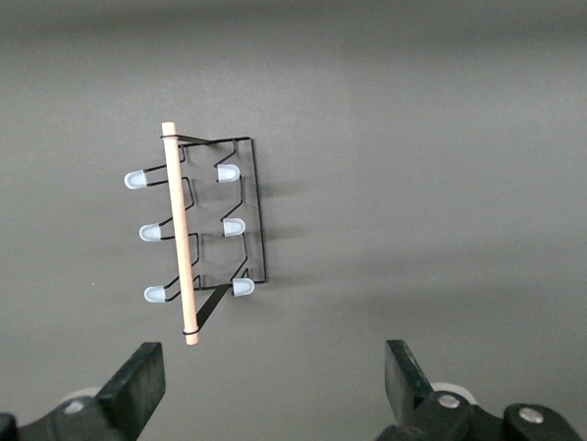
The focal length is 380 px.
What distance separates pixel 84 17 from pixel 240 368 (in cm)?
59.6

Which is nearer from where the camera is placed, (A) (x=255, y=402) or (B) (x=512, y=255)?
(B) (x=512, y=255)

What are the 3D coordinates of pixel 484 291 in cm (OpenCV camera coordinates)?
(30.4, 11.3, 59.8)

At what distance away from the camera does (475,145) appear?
0.570m

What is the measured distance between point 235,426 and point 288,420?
91 millimetres

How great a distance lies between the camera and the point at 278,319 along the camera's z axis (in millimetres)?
617

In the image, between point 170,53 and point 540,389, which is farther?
point 540,389

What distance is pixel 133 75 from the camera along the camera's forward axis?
1.892 ft

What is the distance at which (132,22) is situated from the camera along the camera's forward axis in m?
0.567

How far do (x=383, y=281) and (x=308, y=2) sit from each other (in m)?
0.435

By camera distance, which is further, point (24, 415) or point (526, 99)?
point (24, 415)

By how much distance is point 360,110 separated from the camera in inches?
22.45

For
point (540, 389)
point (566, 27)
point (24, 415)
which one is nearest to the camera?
point (566, 27)

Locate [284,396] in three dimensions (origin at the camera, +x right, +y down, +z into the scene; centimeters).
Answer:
(-1.5, 29.4, 63.3)

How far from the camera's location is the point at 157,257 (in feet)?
2.005

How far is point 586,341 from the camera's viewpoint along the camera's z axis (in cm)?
60.2

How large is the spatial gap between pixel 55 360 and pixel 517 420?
736 mm

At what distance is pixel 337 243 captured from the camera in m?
0.597

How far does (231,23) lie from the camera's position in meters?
0.562

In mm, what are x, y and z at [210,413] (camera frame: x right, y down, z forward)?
(-141, 326, 642)

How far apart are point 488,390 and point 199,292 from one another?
1.646 feet

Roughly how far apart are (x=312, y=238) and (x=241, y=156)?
16.7 centimetres

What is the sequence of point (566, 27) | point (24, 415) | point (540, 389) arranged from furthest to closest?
point (24, 415)
point (540, 389)
point (566, 27)
